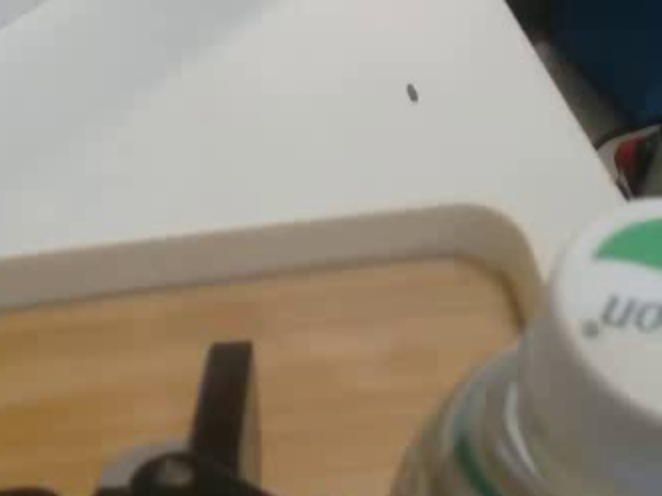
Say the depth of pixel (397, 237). ~37.1 centimeters.
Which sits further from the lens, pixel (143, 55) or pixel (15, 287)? Pixel (143, 55).
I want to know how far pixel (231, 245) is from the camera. ~36.3 centimeters.
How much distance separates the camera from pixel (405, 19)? ~43.4 centimeters.
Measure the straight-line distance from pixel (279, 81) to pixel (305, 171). ~4.1 centimeters.
